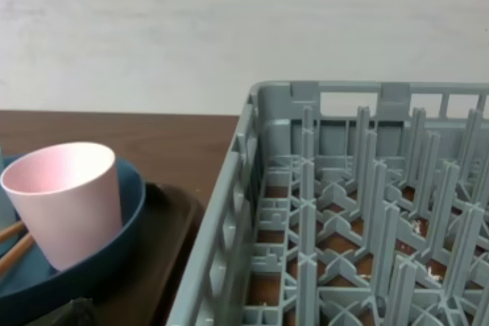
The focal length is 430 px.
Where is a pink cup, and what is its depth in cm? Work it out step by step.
Pixel: (83, 213)
Opposite edges: (26, 224), (115, 170)
Size in the image = √((115 − 26)² + (224 − 170)²) = 104 px
Actual size ≈ 6.9 cm
Depth = focal length × actual size ÷ size in the image = 430 × 6.9 ÷ 104 = 28.5 cm
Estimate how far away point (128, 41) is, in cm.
56.9
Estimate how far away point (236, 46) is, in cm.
56.5
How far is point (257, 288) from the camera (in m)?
0.325
